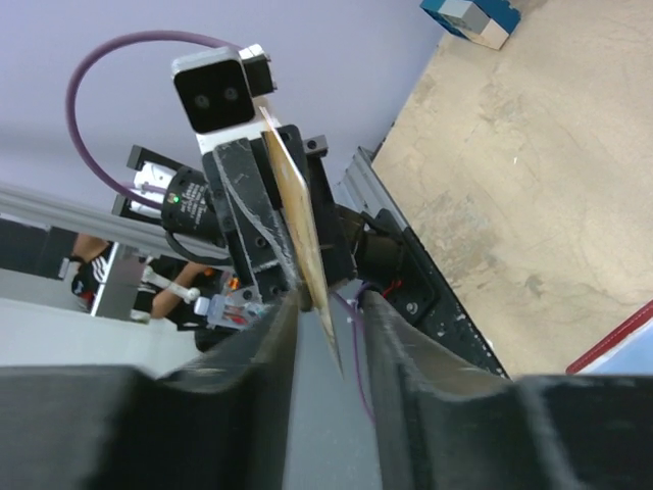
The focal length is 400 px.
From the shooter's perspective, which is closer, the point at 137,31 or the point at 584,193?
the point at 584,193

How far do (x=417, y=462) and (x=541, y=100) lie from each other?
419 millimetres

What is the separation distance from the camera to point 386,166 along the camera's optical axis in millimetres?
641

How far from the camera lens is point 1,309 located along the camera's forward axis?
8.237ft

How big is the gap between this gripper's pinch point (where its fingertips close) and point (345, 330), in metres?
0.463

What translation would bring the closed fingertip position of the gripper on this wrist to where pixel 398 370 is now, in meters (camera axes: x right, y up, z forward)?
(0.014, -0.006, -0.070)

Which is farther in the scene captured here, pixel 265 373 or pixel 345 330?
pixel 345 330

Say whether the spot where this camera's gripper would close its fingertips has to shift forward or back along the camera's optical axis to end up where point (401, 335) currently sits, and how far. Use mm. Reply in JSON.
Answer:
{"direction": "back", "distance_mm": 52}

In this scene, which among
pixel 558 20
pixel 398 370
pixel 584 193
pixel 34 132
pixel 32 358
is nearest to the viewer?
pixel 398 370

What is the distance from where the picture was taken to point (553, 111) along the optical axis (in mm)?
375

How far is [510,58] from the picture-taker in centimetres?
44.6

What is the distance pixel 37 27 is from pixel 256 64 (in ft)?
1.594

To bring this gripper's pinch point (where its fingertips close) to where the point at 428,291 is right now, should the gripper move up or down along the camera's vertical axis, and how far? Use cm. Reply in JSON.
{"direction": "down", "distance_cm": 2.7}

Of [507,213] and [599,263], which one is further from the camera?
[507,213]

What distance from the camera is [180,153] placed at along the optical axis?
26.25 inches

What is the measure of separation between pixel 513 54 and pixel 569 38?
0.234ft

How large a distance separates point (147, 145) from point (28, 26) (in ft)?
0.665

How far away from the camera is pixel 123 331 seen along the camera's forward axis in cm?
280.5

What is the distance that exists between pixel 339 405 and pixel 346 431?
40 millimetres

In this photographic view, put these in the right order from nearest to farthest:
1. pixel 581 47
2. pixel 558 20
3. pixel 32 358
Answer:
1. pixel 581 47
2. pixel 558 20
3. pixel 32 358

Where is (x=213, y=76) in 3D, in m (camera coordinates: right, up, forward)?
(-0.072, 0.104, 0.236)

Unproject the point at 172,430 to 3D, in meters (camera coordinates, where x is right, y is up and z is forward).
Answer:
(-0.018, -0.020, 0.045)

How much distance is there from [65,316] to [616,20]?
3.179m

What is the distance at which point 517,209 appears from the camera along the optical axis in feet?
1.252

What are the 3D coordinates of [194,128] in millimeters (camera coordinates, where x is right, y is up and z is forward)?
(-88, 77, 251)

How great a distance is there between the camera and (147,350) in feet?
9.120

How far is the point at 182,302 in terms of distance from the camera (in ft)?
5.780
